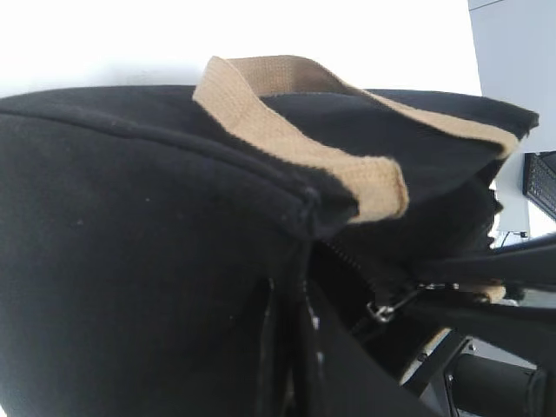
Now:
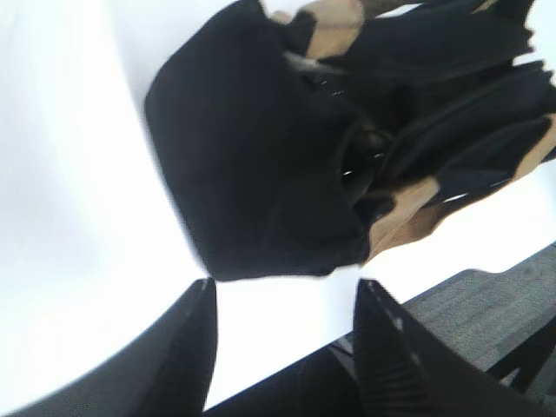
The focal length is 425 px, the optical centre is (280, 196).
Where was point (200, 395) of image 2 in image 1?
on the gripper
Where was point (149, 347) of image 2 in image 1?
on the gripper
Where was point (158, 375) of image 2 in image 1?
on the gripper
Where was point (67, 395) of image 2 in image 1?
on the gripper
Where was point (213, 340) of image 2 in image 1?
on the gripper
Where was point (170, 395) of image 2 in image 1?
on the gripper
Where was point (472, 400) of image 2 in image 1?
on the gripper
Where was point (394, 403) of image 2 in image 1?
on the gripper
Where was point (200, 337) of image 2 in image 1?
on the gripper
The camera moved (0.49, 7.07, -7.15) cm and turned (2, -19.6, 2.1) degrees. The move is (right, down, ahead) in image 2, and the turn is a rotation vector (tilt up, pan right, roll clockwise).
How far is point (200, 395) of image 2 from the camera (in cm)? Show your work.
Match in image 1: it moves with the camera, so can't triangulate
Depth: about 10.0 cm
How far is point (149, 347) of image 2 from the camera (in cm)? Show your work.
Match in image 1: it moves with the camera, so can't triangulate
Depth: about 8.1 cm
